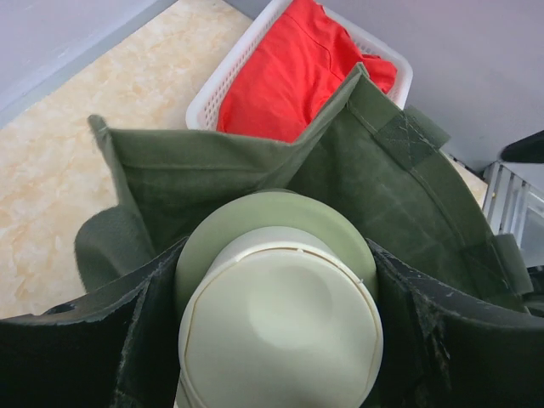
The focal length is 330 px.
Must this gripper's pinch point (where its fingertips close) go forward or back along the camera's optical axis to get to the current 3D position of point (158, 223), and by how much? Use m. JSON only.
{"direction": "forward", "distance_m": 0.079}

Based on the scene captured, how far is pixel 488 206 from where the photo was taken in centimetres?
63.7

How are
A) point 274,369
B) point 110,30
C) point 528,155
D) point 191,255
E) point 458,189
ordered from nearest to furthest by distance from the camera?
1. point 274,369
2. point 191,255
3. point 528,155
4. point 458,189
5. point 110,30

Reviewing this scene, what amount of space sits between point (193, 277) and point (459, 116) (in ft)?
2.310

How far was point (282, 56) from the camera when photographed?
1.638ft

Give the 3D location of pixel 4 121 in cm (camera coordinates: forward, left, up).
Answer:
(44.3, 36.7, 11.3)

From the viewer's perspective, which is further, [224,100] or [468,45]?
[468,45]

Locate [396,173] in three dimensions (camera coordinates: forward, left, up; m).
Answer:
(0.269, -0.098, 0.025)

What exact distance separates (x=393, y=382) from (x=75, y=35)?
0.616m

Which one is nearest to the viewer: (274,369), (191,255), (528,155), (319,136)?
(274,369)

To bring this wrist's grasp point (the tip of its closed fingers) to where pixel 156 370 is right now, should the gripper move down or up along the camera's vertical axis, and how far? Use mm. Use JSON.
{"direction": "down", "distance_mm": 31}

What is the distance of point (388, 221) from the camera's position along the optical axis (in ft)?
0.964

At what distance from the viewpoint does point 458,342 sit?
0.213 ft

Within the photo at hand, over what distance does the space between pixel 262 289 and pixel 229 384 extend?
2.4cm

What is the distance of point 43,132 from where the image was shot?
453 millimetres

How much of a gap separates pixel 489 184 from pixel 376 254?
67.2cm

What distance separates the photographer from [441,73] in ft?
2.007

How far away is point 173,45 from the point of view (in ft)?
1.876

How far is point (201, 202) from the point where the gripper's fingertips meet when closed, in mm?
99

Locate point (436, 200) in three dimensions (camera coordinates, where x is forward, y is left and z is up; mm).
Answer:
(257, -125, 3)

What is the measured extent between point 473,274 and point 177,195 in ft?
0.724

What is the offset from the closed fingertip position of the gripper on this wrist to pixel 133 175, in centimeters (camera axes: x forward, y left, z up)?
(4.1, 8.3, 3.6)

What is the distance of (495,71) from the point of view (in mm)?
566

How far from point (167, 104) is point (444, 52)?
1.596 feet

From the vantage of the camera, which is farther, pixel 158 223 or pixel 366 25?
pixel 366 25

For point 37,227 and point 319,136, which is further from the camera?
point 37,227

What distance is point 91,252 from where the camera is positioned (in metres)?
0.148
